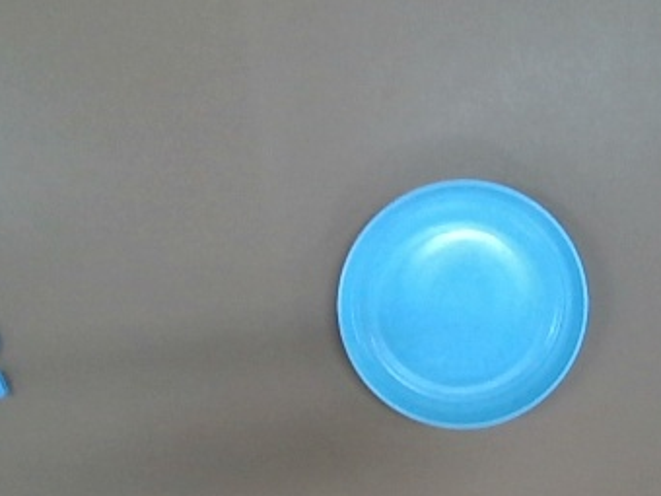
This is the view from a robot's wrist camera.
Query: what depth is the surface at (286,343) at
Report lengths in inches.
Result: about 24.8in
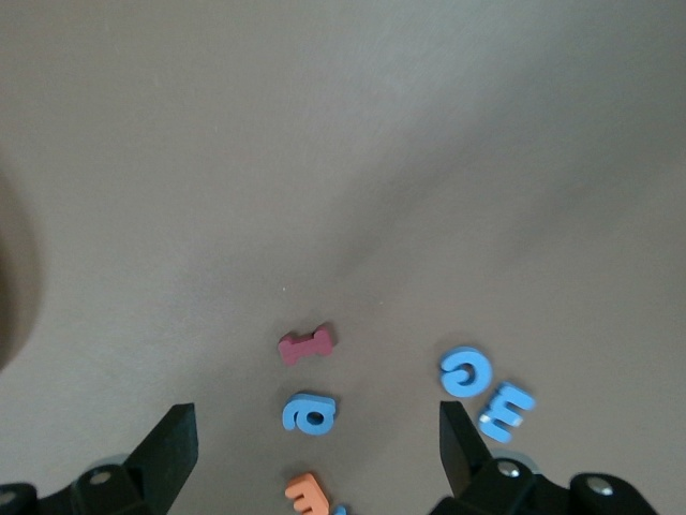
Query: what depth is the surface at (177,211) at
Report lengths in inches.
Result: about 9.9in
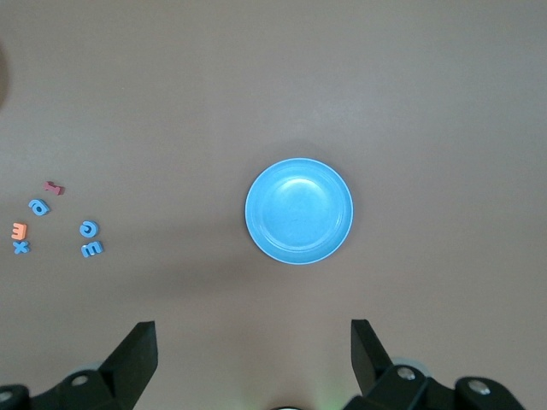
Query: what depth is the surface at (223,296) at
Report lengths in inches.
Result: about 25.8in
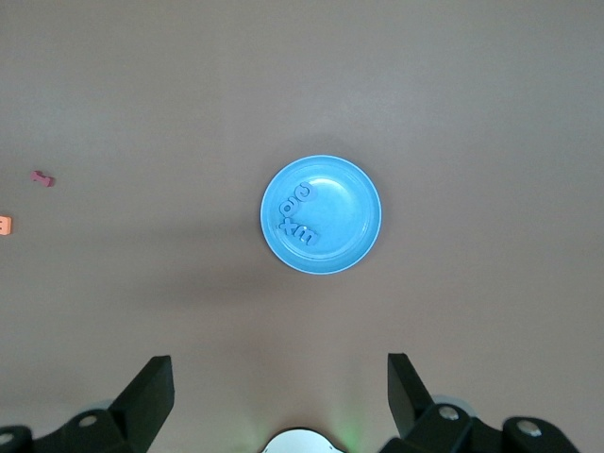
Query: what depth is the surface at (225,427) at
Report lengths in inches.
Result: about 27.4in
